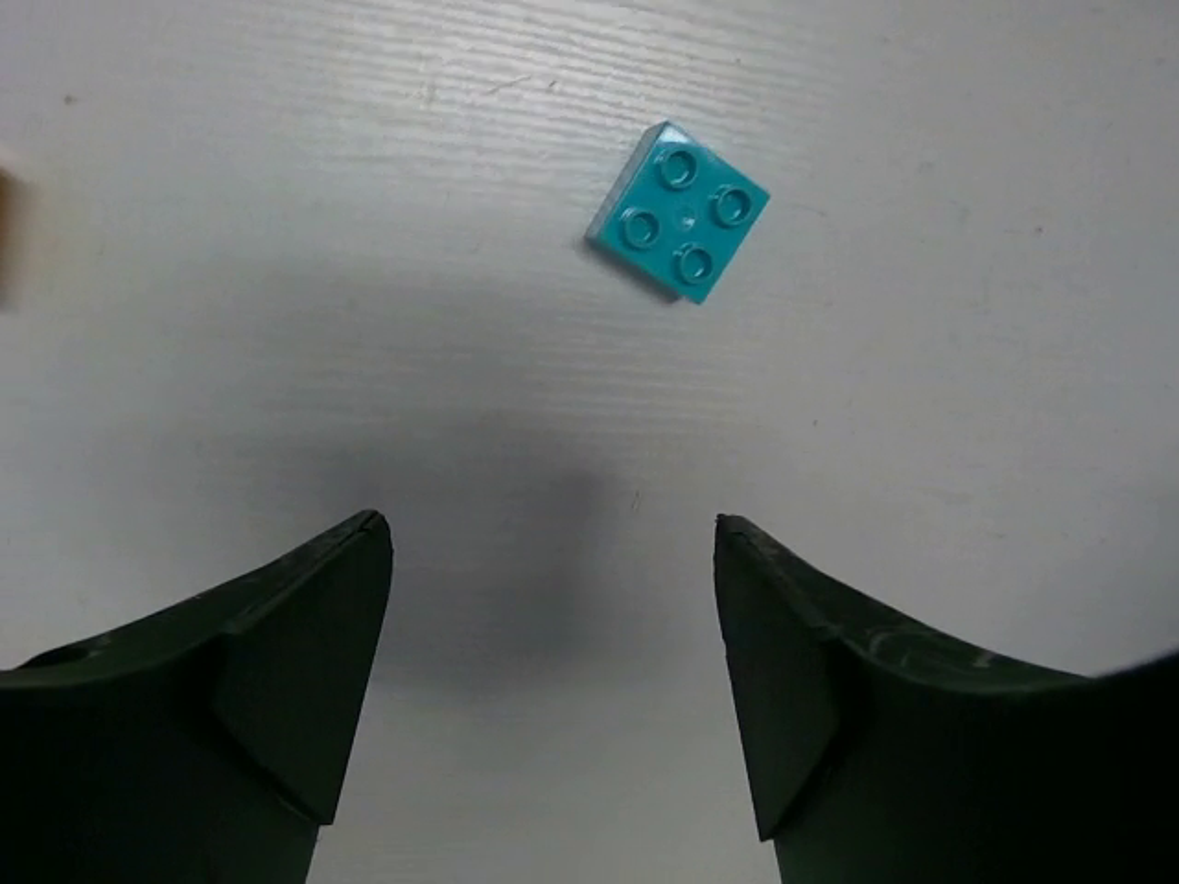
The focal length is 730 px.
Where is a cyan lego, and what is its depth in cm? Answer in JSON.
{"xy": [677, 212], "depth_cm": 17.2}
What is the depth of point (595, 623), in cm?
22.7
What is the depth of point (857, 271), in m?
0.203
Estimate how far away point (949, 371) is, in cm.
21.6
